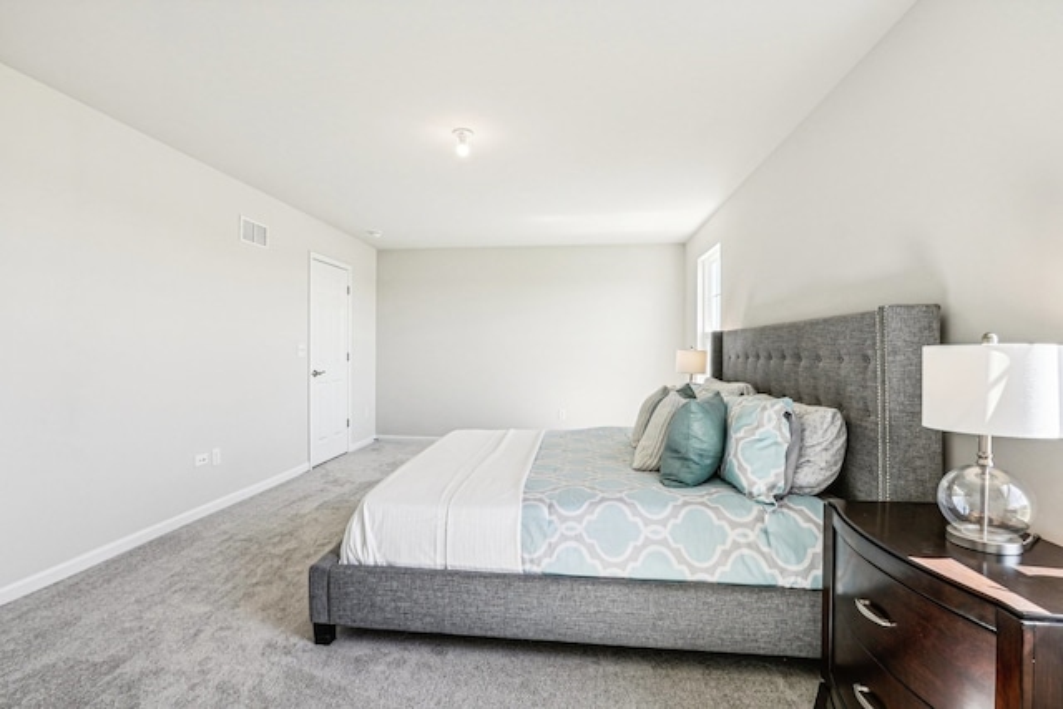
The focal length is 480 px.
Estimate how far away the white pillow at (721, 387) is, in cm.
292.4
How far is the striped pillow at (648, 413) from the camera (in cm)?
293.0
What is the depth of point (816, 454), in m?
1.938
